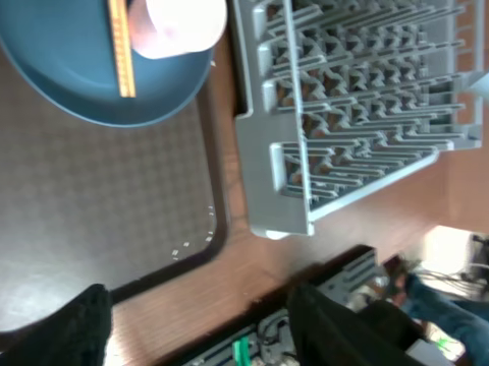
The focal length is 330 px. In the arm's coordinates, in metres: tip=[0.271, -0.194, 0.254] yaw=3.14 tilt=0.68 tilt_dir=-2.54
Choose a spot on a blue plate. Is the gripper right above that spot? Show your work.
Blue plate: pixel (53, 32)
Where the gripper would land: (44, 196)
Gap right in the picture ~ 0.011 m
Gap up in the picture ~ 0.151 m
Picture right, in the arm's axes = (cos(yaw), sin(yaw)) = (cos(3.14), sin(3.14)) = (-1.000, 0.002)
Picture up, in the arm's axes = (-sin(yaw), cos(yaw)) = (-0.002, -1.000)
Move = gap right * picture right + gap up * picture up = 0.011 * (-1.000, 0.002) + 0.151 * (-0.002, -1.000) = (-0.011, -0.151) m
New position = tip + move = (0.271, -0.194) + (-0.011, -0.151) = (0.260, -0.345) m
Distance to move = sqrt((-0.011)**2 + (-0.151)**2) = 0.151 m
Lined up (within 0.02 m)? 0.151 >= 0.02, so no
